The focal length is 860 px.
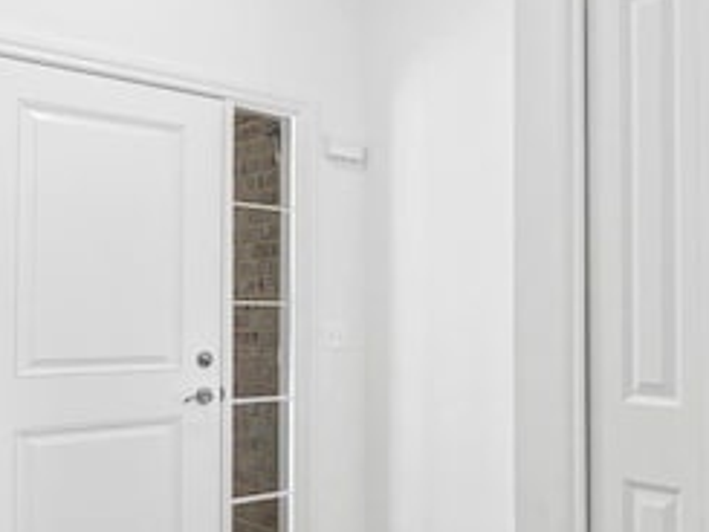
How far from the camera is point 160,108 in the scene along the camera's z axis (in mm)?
3334

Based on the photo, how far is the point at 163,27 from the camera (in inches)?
132

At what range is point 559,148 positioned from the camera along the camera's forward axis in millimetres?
1980

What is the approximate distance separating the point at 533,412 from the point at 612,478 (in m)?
0.25

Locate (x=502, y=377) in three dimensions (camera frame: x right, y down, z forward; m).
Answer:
(0.56, 0.42, 3.16)

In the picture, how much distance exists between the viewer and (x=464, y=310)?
11.0 ft

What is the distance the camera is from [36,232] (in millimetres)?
3054

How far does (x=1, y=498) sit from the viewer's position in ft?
9.67

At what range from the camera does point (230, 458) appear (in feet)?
11.3

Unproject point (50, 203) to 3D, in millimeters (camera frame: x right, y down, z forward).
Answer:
(-1007, -204, 3091)

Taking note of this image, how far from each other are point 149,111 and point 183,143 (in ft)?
0.55

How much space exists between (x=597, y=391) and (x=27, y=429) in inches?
77.6

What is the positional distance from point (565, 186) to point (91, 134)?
6.14 ft

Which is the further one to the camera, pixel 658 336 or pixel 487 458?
pixel 487 458

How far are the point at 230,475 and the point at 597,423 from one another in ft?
6.18

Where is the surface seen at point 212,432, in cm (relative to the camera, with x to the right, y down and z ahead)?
(-53, 65, 339)

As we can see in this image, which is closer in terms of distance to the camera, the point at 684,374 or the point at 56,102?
the point at 684,374

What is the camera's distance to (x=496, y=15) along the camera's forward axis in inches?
129

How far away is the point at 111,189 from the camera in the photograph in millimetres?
3217

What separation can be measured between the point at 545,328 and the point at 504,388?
46.5 inches

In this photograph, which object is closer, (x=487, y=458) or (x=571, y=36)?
(x=571, y=36)
